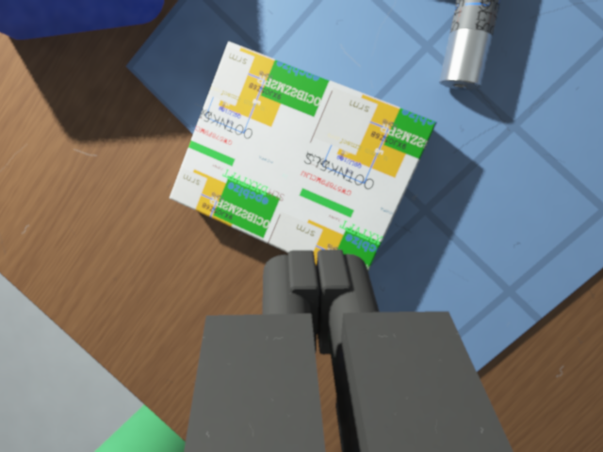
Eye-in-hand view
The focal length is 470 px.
Question: How much distance separates the camera from the box seen at 299,157? No need to be exact. Tell me briefly.
Answer: That's 22 centimetres.

Question: Which is nearer to us in this shot, the spot at 504,20 or the spot at 43,282? Tell me briefly.
Answer: That would be the spot at 504,20.

Question: What's the range from the camera to the spot at 52,376? No need to be exact. Tell me briefly.
Answer: 98 centimetres or so.

Question: Find which of the spot at 18,121 and the spot at 492,87 lies farther from the camera. Tell me briefly.
Answer: The more distant is the spot at 18,121.

Question: What's the range from the camera to the battery seen at 469,43? No need to be exact. Tell me briefly.
Answer: Close to 21 centimetres.

